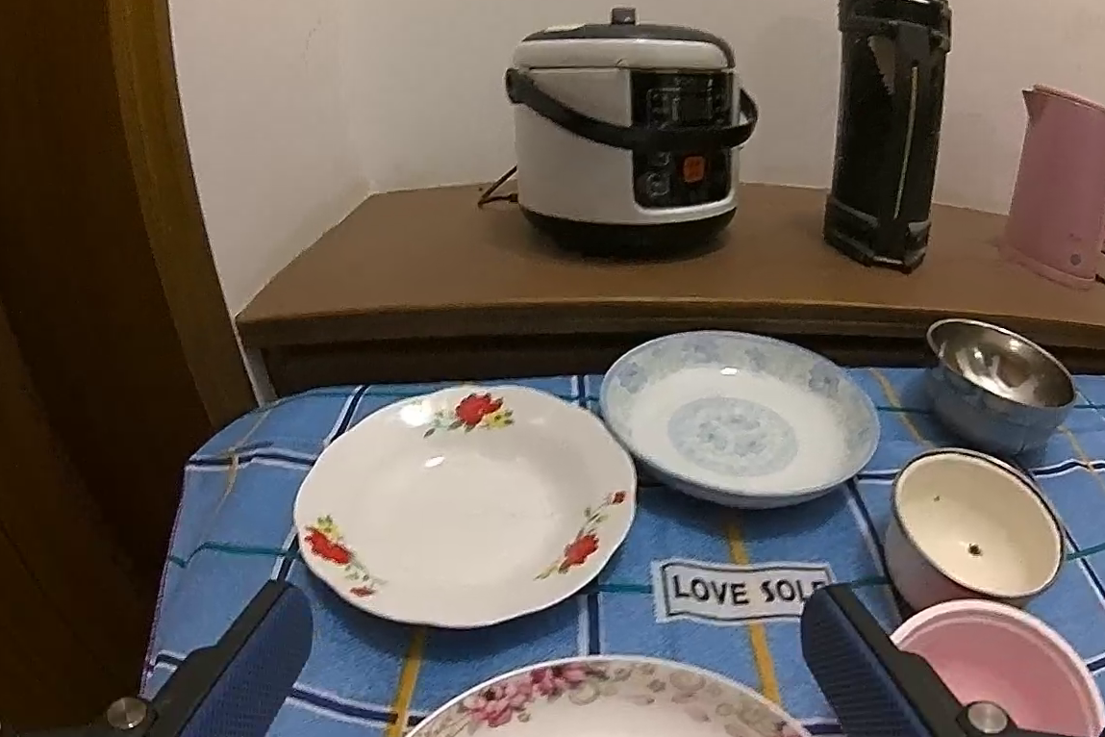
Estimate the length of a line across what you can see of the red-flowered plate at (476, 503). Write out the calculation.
Actual size: about 16.4 cm
Opposite edges: (302, 553), (631, 461)
Size in pixels = sqrt((631 - 302)^2 + (553 - 461)^2) = 342 px
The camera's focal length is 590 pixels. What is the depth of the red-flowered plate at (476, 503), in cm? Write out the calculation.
Distance from the camera = focal length * actual size / size in pixels = 590 * 16.4 / 342 = 28.3 cm
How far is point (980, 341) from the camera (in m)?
0.352
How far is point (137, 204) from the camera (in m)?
0.289
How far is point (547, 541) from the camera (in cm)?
28.1
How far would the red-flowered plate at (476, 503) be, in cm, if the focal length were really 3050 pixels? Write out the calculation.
Distance from the camera = focal length * actual size / size in pixels = 3050 * 16.4 / 342 = 146.3 cm
